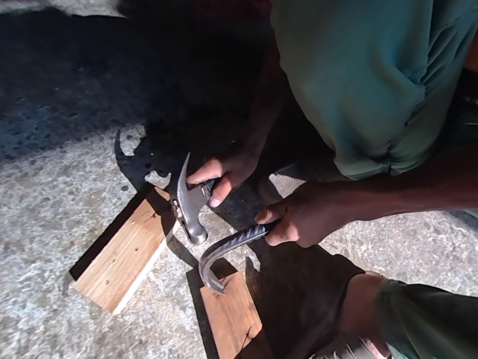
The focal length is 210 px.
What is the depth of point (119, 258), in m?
0.370
